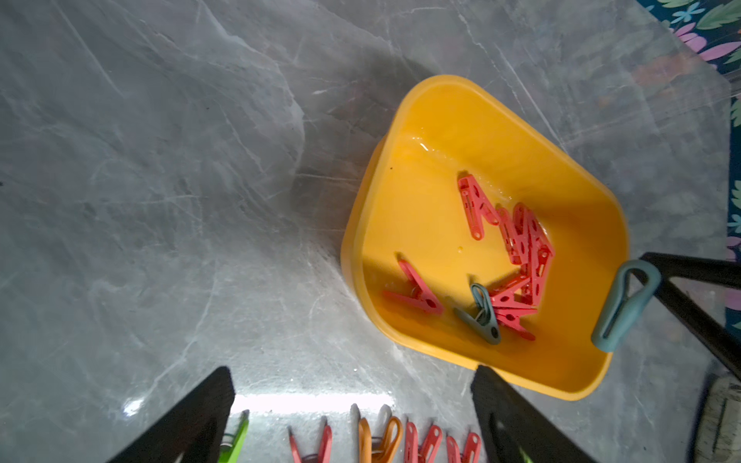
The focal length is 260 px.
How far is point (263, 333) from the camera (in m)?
0.183
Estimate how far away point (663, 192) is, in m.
0.381
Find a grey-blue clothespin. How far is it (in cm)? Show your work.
Position in the image: (625, 305)
Opposite edges: (596, 347), (648, 262)
Span in pixels = √((648 − 596)² + (347 − 262)²) = 100 px
Physical span ≈ 5.5 cm
Distance = focal length × physical span ÷ span in pixels = 260 × 5.5 ÷ 100 = 14.3 cm
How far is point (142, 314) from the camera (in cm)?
16.0
